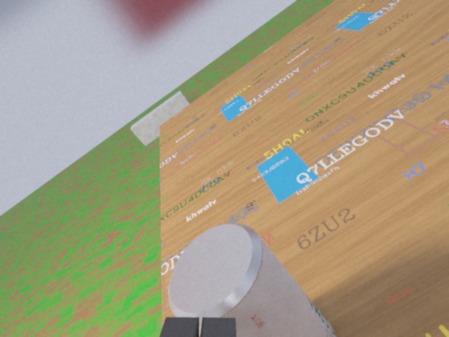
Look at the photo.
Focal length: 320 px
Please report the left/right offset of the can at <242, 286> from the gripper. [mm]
For the can at <242, 286>: 18 mm to the right.
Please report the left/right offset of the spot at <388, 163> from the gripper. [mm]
For the spot at <388, 163>: 178 mm to the right.
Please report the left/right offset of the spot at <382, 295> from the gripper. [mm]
For the spot at <382, 295>: 127 mm to the right.
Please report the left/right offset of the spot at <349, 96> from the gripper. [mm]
For the spot at <349, 96>: 189 mm to the right.
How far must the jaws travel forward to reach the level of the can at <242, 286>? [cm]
It's 3.7 cm.
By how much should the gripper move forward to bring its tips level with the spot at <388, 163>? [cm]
Still 21.5 cm.
